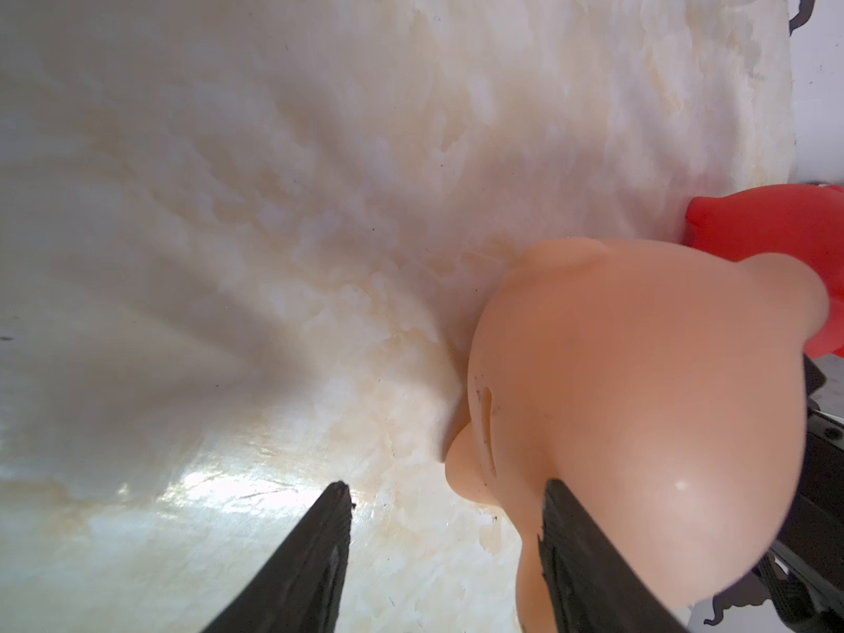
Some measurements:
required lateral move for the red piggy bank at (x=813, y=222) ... Right.
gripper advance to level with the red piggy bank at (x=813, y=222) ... 14.8 centimeters.
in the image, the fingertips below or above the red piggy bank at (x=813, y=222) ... Below.
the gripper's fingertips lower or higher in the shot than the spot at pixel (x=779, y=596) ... Higher.
